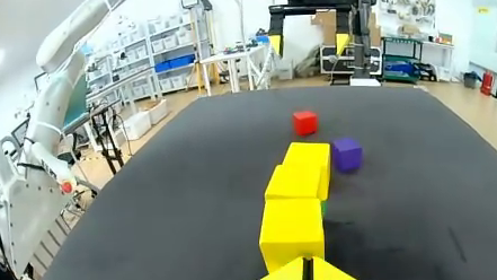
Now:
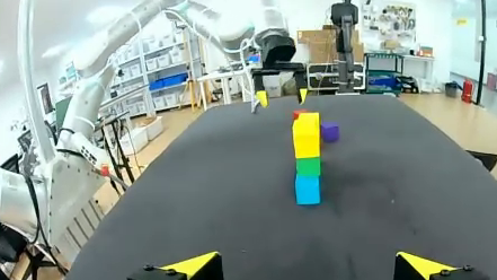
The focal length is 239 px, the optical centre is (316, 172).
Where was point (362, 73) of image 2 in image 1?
[379, 58]
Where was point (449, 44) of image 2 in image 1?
[469, 33]
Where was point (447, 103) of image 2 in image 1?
[467, 94]
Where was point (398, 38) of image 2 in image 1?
[417, 24]
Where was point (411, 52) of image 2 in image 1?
[430, 38]
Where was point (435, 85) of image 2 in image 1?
[454, 74]
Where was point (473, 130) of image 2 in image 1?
[493, 126]
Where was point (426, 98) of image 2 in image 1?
[445, 88]
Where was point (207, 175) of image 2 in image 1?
[154, 228]
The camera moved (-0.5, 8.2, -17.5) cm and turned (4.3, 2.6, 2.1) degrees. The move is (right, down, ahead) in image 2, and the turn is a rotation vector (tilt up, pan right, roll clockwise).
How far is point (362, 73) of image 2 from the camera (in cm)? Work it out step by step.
In image 1: (379, 58)
Lens distortion: too large to triangulate
Estimated depth ≈ 379.3 cm
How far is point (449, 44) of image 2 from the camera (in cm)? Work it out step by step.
In image 1: (469, 33)
Lens distortion: too large to triangulate
Estimated depth ≈ 404.4 cm
